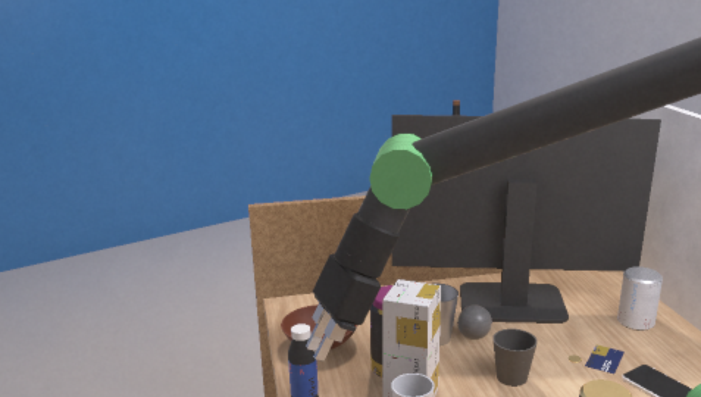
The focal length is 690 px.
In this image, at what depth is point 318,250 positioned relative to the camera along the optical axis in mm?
1694

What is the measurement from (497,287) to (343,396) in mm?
504

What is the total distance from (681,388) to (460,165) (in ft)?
2.163

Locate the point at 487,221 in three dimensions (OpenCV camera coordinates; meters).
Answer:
(0.279, 0.048, 1.380)

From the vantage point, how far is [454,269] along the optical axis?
178.1 centimetres

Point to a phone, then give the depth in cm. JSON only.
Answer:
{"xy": [659, 385], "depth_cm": 111.6}

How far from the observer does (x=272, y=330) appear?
1.364 m

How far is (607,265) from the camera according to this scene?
137.9cm

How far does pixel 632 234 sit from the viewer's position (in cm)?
135.2

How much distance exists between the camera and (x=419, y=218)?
1.395m

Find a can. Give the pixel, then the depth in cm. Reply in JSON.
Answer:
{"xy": [640, 299], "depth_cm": 128.6}

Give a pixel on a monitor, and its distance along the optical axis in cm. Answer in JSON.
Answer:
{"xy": [534, 215], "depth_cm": 133.7}

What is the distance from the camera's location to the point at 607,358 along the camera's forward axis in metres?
1.219

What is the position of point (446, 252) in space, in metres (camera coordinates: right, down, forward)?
(0.199, 0.113, 1.412)

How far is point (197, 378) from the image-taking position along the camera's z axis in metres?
2.618
